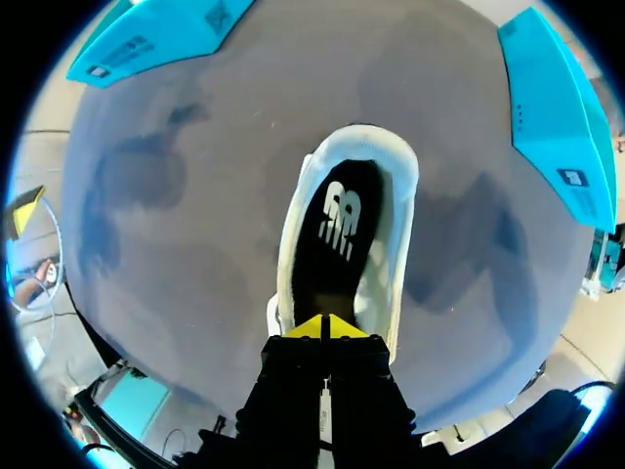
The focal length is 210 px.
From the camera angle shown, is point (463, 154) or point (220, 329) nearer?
point (463, 154)

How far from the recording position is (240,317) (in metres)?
0.221

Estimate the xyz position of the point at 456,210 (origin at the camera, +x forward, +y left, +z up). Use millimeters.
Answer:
(194, -144, 33)

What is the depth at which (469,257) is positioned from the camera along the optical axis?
206 mm

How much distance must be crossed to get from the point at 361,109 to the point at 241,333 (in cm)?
29.0

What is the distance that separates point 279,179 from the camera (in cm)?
18.7

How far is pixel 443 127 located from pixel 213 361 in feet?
1.434

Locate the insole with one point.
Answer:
(336, 220)

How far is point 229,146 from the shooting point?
17.8cm

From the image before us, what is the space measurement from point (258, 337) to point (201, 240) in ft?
0.444

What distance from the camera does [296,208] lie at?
4.35 inches

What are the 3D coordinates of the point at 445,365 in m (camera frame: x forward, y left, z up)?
(0.247, -0.195, -0.205)

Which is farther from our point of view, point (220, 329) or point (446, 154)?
point (220, 329)

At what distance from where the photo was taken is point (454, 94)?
16.2cm

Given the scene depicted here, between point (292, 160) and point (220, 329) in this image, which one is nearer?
point (292, 160)

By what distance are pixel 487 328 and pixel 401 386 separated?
0.169 metres

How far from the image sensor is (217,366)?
0.802 ft

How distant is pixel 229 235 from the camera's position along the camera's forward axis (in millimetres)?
198
